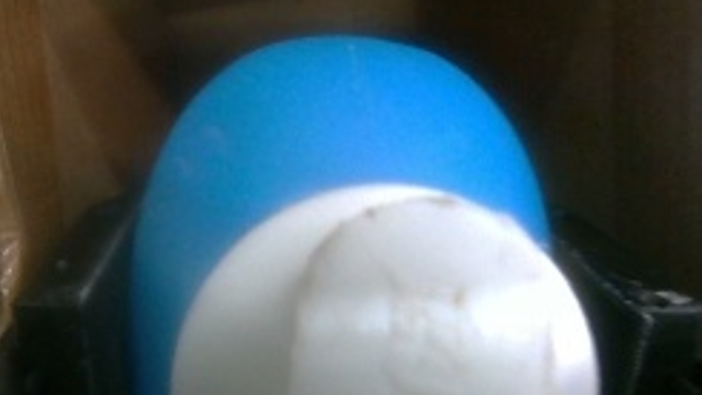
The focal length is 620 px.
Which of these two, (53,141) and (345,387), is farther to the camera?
(53,141)

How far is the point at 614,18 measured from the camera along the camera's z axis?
88 mm

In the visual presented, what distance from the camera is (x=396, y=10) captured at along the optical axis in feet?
0.738

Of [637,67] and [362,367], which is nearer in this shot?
[362,367]

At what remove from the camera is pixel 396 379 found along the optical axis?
62 mm

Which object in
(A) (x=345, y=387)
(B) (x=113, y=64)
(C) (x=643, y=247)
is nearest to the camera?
(A) (x=345, y=387)

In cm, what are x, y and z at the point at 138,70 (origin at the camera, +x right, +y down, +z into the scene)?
(-5.7, -3.4, 16.1)

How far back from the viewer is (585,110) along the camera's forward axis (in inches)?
3.77

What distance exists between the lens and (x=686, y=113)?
91 mm

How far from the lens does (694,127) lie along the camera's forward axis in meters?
0.089

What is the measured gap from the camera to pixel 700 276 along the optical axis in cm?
7.6

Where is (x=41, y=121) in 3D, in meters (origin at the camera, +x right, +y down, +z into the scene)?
(-0.047, -0.012, 0.090)

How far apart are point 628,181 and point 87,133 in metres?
0.083

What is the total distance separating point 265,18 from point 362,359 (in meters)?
0.182

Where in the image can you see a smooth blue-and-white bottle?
(342,304)

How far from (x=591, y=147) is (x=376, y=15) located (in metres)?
0.145

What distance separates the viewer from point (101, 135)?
4.70 inches

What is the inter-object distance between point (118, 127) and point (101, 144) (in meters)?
0.010
